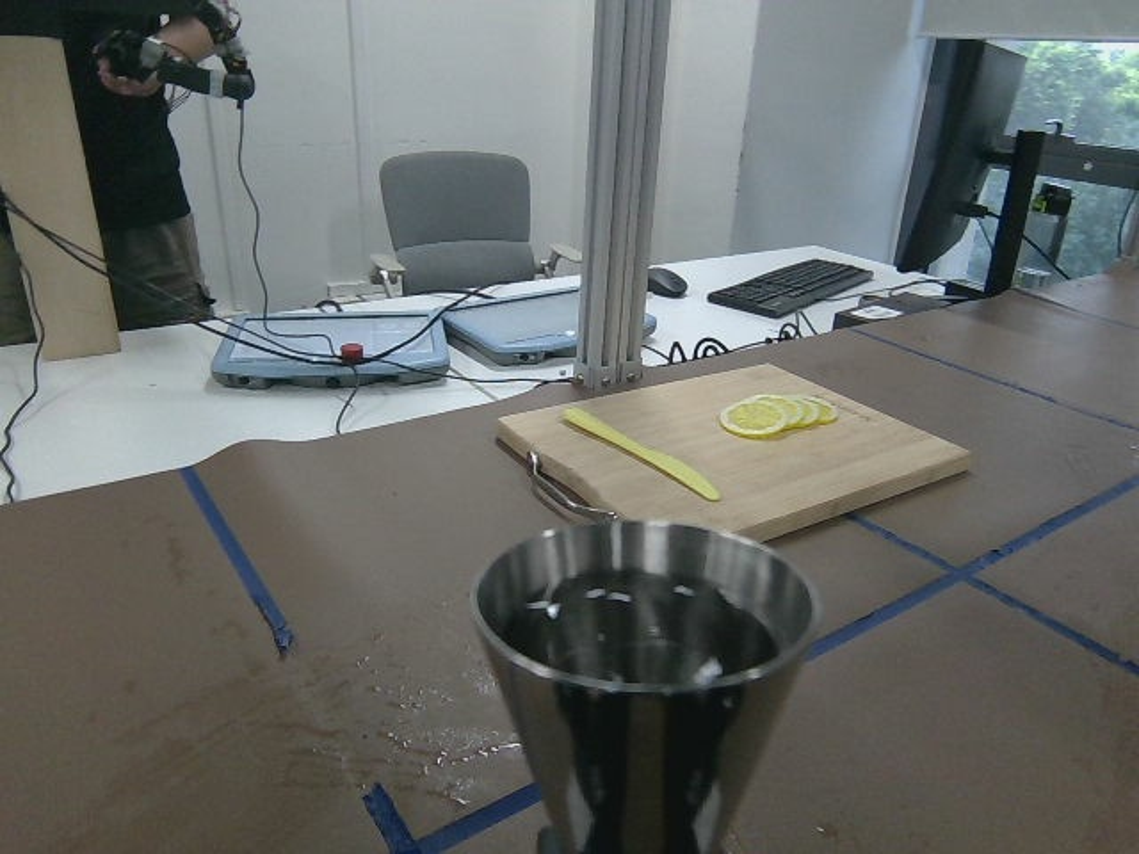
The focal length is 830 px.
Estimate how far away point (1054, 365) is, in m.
0.97
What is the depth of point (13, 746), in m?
0.38
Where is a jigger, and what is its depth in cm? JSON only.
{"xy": [654, 725], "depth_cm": 18.6}
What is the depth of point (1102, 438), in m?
0.78
